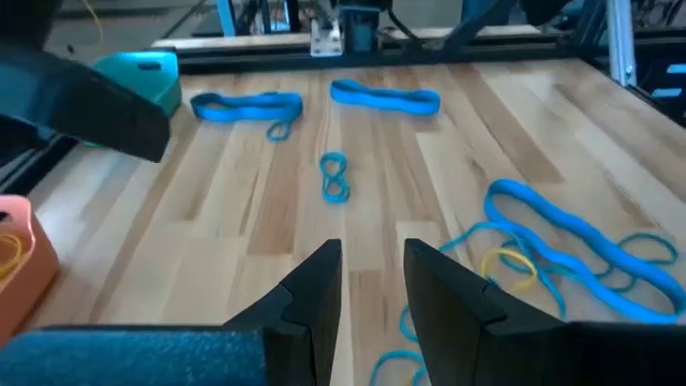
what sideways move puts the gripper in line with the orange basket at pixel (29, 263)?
Left by 23.0 centimeters.
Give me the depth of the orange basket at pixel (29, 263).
23.8 centimeters.
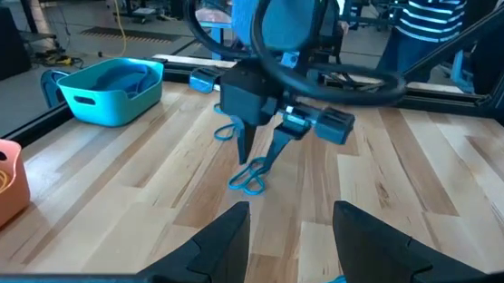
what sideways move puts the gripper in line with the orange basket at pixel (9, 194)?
Left by 24.4 centimeters.
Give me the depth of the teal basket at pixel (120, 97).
40.7 centimeters.
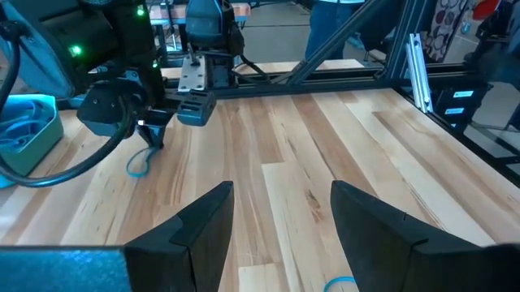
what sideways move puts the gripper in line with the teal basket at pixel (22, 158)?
Left by 31.9 centimeters.
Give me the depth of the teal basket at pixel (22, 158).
33.5 centimeters.
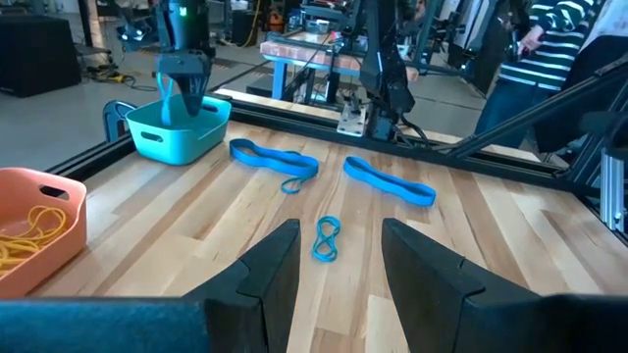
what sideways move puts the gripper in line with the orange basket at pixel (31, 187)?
Left by 28.1 centimeters.
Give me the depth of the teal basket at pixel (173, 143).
42.6 centimeters.
